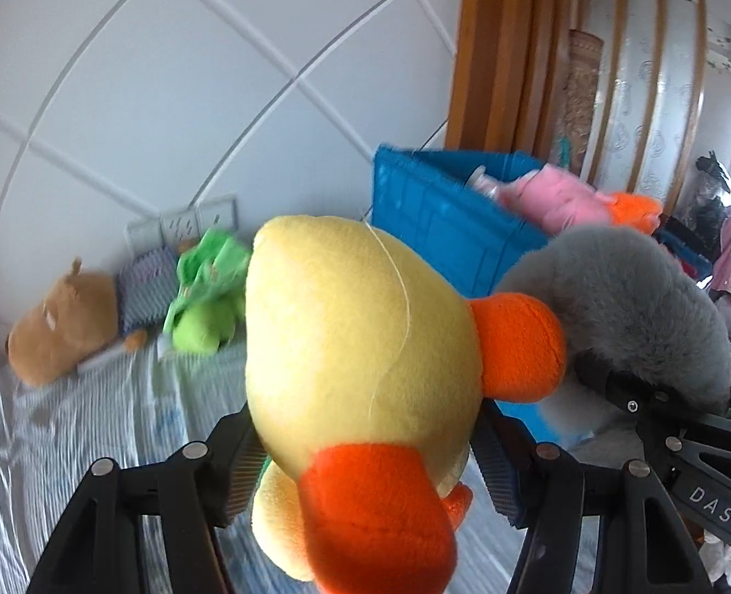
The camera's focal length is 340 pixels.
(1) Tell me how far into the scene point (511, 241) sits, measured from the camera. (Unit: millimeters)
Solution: 344mm
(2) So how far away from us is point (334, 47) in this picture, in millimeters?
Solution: 602mm
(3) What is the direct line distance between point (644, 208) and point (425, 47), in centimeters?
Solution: 68.5cm
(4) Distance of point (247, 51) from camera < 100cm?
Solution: yes
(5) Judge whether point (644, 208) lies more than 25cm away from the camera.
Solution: yes
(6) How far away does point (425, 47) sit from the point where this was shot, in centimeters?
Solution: 70.8cm
